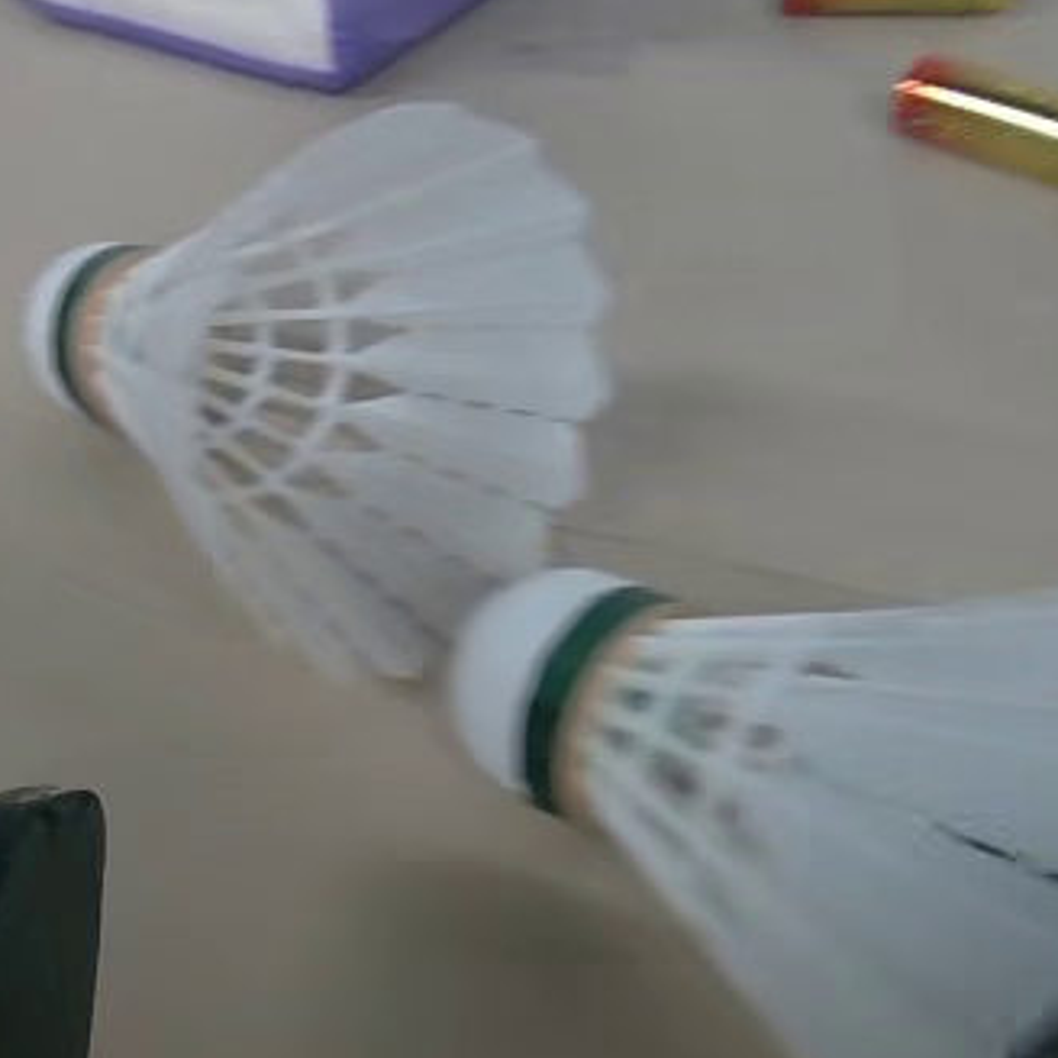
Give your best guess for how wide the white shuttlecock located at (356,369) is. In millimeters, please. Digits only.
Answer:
61
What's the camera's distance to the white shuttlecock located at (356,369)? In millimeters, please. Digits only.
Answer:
144
